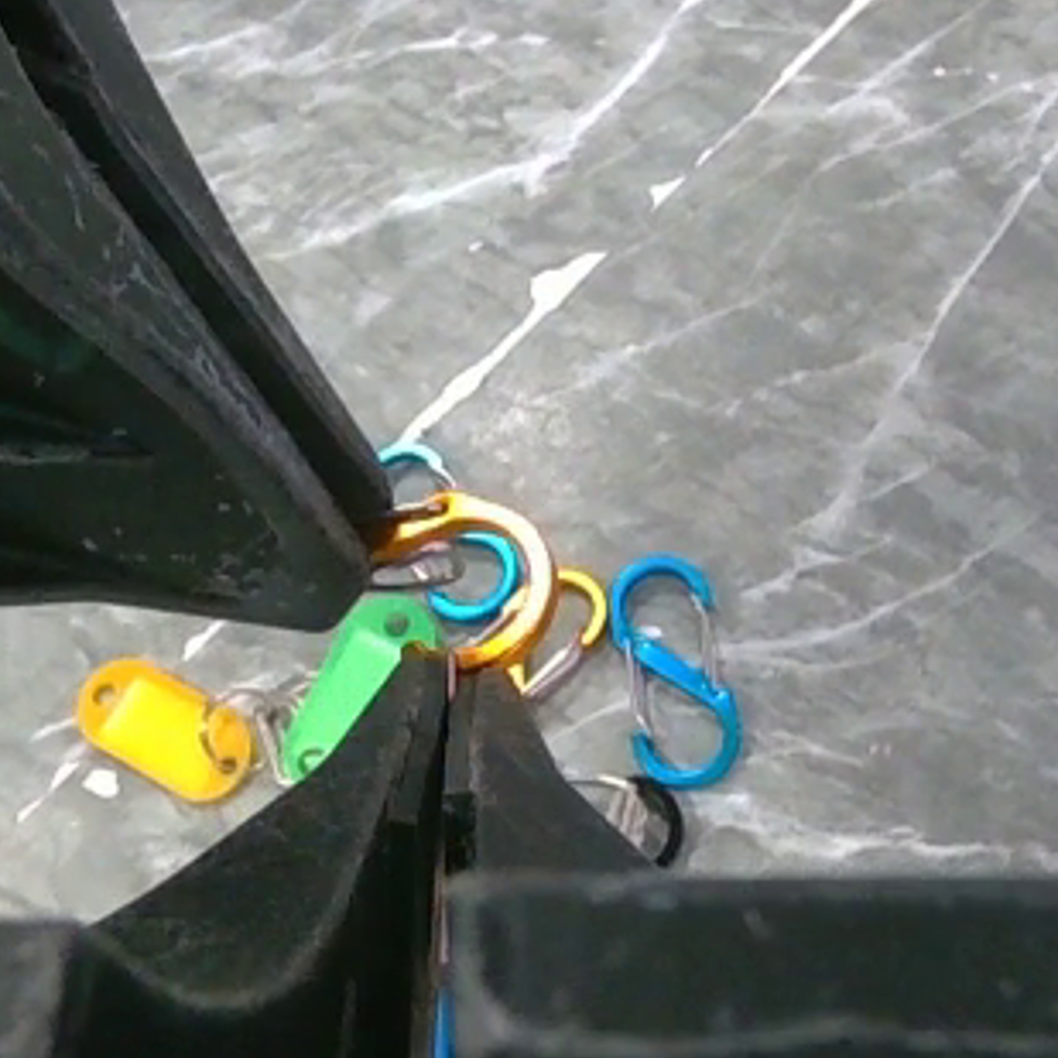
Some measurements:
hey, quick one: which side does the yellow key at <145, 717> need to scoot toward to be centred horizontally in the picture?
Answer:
Right.
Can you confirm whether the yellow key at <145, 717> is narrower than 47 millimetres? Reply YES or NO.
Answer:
YES.
